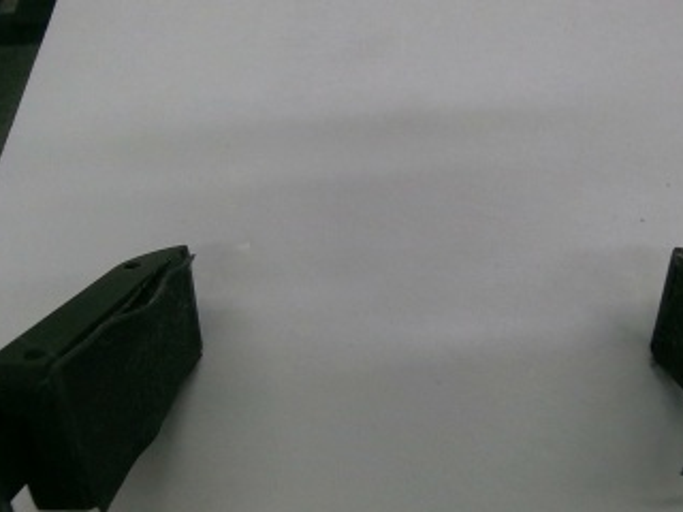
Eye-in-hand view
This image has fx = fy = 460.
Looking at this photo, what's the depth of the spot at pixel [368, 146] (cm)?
About 11.8 cm from the camera.
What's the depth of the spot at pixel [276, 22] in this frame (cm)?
That's 13.9 cm.
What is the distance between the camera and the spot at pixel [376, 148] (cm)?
It's roughly 11.7 cm from the lens.
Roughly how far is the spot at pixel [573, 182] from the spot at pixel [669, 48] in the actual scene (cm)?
~5.6 cm
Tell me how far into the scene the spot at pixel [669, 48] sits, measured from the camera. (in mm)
Somewhere near 123 mm.
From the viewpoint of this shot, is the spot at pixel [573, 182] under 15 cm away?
Yes
